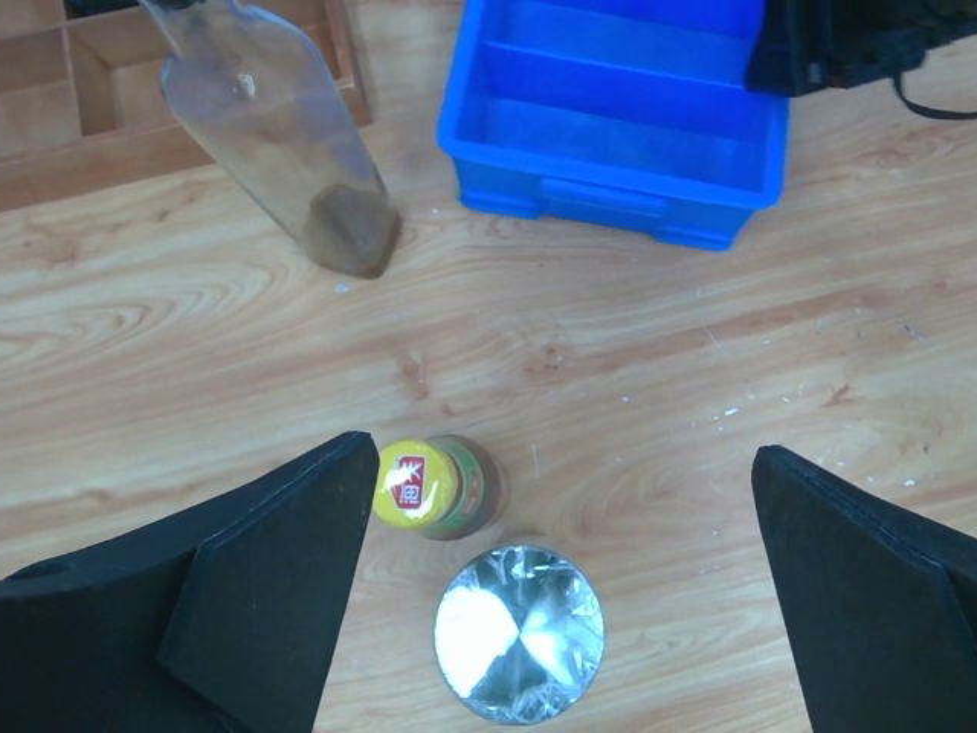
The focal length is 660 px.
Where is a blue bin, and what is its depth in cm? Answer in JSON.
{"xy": [608, 130], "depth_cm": 46.5}
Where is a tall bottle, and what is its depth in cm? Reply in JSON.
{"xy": [254, 95], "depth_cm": 26.2}
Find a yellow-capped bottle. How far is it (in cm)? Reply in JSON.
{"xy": [441, 481], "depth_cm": 23.6}
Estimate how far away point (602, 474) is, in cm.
42.5
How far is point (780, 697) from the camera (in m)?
0.40
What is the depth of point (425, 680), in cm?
39.9
